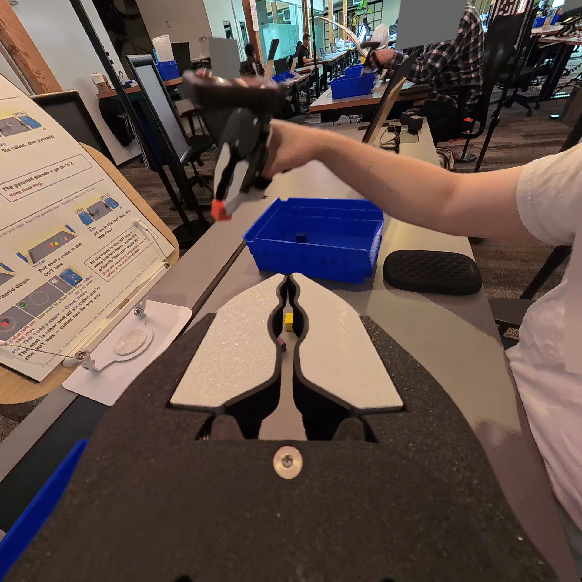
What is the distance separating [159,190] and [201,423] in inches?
159.20

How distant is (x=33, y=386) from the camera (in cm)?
29.4

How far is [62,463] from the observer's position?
0.268m

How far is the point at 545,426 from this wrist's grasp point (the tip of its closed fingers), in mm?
381

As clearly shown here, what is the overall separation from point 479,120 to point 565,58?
11.049ft

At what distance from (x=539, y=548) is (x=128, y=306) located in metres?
0.571

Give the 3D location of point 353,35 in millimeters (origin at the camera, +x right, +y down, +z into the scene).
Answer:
(565, -2293, 2193)

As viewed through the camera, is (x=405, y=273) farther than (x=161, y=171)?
No

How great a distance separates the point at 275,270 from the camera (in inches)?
24.06

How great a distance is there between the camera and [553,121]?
3041mm

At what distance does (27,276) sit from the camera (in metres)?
0.306

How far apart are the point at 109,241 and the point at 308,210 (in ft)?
1.541

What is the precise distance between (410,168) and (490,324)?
305 millimetres

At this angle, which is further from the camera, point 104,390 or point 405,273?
point 405,273

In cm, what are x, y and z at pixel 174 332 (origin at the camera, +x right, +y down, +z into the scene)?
(-24.3, 8.7, 51.0)

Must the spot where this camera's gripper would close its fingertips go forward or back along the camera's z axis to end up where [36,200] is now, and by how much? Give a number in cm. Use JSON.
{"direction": "forward", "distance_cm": 18.0}

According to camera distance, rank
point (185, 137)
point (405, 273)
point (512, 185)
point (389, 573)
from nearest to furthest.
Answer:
point (389, 573)
point (512, 185)
point (405, 273)
point (185, 137)

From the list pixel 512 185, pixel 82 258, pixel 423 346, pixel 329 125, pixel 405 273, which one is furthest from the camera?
pixel 329 125

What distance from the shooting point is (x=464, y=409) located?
341 mm

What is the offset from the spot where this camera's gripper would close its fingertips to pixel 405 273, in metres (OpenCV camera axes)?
(0.247, -0.030, 0.380)

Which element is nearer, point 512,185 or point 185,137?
point 512,185

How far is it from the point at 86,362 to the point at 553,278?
2.074m

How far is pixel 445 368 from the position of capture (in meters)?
0.385

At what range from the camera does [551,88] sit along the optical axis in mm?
3495

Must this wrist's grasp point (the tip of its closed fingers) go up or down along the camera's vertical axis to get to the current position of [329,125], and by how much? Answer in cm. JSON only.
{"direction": "up", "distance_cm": 120.5}

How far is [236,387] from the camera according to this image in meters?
0.068

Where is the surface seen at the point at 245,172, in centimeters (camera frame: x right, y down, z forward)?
(-6.4, -16.9, 34.7)
